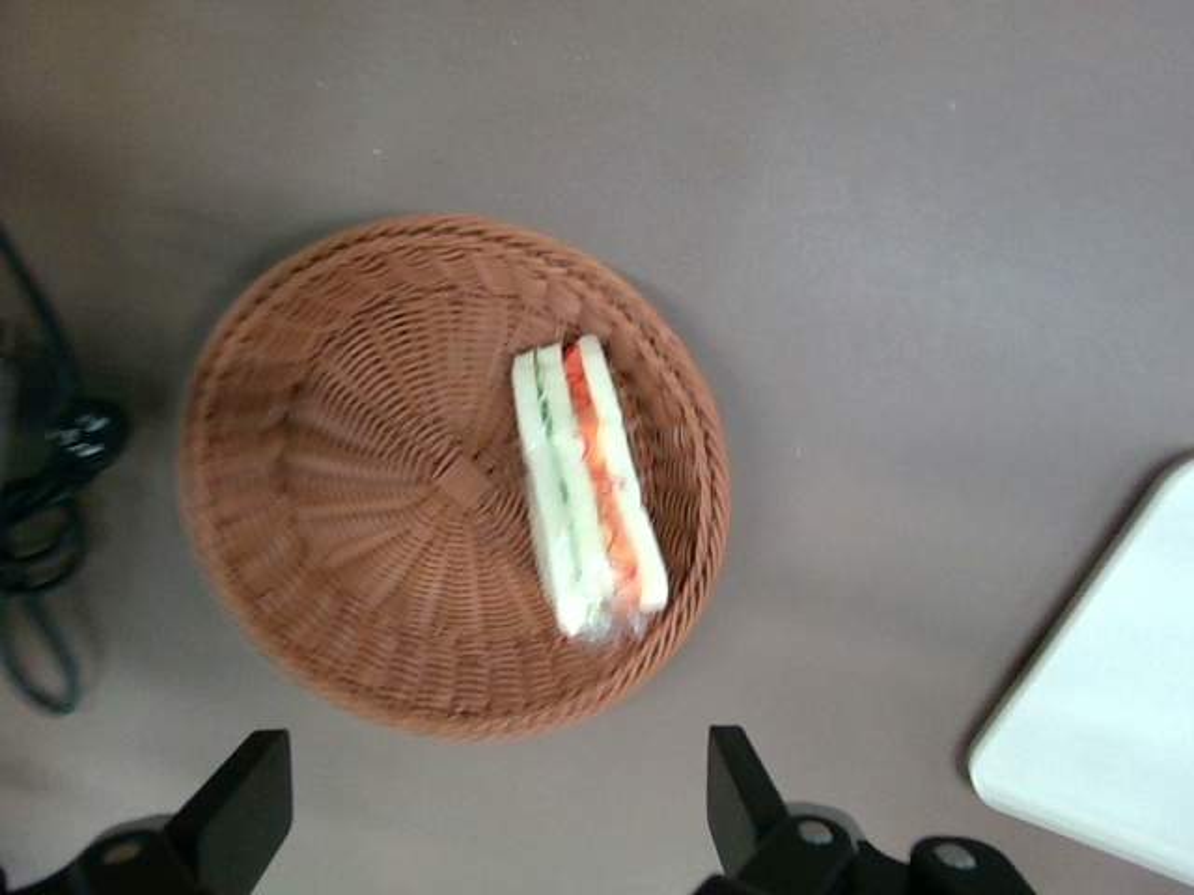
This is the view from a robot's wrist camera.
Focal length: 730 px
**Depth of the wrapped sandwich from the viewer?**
309 mm

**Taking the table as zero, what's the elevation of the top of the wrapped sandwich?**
133 mm

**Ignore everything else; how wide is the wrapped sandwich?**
52 mm

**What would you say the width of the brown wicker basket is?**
287 mm

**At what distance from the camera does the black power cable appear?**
445 mm

